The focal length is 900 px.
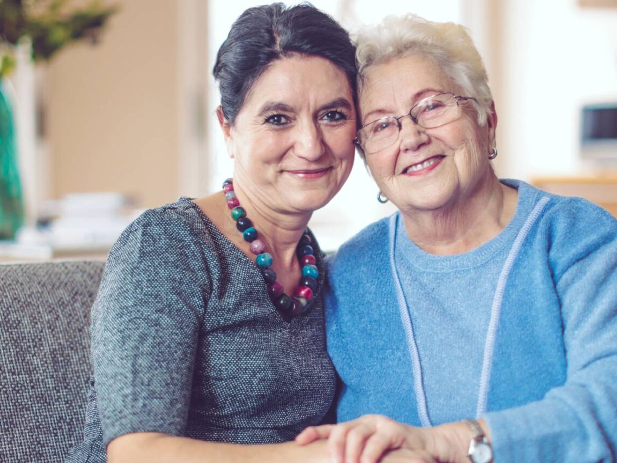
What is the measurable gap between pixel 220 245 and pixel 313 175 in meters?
0.18

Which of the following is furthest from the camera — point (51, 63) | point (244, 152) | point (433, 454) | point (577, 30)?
point (577, 30)

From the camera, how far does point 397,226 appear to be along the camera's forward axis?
157 centimetres

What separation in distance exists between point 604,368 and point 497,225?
322mm

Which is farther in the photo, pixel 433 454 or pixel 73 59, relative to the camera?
pixel 73 59

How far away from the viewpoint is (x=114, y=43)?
13.1 feet

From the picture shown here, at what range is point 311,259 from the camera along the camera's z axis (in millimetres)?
1511

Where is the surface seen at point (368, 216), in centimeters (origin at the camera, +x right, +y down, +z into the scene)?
(34, -8, 509)

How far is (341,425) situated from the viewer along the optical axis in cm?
116

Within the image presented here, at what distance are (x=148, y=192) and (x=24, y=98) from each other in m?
0.72

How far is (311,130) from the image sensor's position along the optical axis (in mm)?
1368

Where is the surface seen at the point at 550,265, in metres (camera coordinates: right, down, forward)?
(0.36, 0.05, 1.33)

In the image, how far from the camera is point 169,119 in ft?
13.9

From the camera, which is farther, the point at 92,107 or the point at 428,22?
the point at 92,107

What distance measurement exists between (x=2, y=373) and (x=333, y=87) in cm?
69

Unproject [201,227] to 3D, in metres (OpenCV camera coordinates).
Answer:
(-0.16, -0.01, 1.34)

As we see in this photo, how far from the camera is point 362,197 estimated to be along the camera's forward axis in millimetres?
5096

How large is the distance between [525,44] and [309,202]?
14.0ft

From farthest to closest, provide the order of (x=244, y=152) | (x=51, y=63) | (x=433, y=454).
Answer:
(x=51, y=63)
(x=244, y=152)
(x=433, y=454)

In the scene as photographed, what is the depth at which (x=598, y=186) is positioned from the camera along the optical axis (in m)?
3.97

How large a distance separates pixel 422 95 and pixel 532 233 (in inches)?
10.8

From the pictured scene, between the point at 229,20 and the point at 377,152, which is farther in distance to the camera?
the point at 229,20

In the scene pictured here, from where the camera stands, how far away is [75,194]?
3.92 m
